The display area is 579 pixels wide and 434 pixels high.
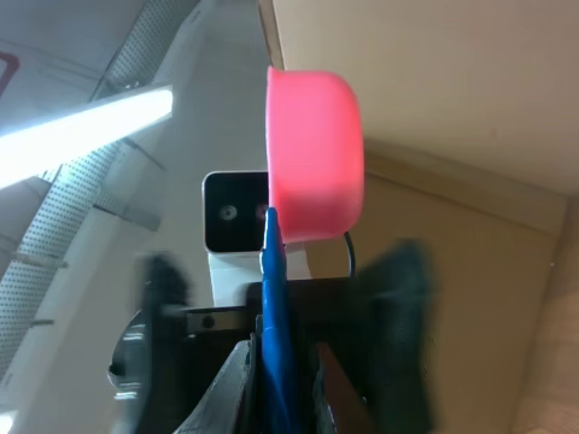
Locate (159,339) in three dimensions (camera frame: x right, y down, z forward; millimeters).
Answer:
(-47, 45, 141)

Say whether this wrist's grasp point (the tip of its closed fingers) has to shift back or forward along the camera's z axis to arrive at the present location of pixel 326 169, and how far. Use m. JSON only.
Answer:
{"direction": "forward", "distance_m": 0.045}

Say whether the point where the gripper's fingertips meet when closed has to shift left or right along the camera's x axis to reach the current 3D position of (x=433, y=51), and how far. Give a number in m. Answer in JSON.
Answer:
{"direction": "right", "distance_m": 0.269}

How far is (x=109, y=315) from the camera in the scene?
2.240m

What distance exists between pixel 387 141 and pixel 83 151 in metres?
1.375

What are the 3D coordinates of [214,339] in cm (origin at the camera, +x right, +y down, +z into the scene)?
(-3.3, 5.4, 17.3)

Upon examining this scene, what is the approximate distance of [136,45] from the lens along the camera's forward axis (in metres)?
2.008

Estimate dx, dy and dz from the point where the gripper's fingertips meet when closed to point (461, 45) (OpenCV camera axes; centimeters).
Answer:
(30.4, -33.8, 59.2)

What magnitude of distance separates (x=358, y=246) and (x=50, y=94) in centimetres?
168.5

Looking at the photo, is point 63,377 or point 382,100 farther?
point 63,377

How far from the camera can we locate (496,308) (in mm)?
922

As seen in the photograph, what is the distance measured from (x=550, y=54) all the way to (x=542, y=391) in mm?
638

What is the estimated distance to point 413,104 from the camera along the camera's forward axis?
0.887 m

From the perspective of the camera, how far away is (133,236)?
7.706 ft

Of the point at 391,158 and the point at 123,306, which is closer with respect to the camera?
the point at 391,158

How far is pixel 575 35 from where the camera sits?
1.937 ft

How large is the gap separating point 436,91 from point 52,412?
98.13 inches

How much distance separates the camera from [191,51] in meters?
2.471

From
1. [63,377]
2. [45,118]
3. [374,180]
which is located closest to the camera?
[374,180]

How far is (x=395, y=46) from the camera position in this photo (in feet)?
2.457

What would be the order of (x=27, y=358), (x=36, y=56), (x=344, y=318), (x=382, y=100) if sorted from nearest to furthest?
(x=344, y=318), (x=382, y=100), (x=36, y=56), (x=27, y=358)

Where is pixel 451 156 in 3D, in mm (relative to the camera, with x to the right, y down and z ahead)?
(420, -158, 1015)

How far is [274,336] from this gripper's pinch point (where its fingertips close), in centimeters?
1.4

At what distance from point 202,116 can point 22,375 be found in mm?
1772

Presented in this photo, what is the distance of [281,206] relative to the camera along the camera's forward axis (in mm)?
142

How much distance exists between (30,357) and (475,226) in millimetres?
2261

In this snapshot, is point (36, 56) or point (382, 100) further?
point (36, 56)
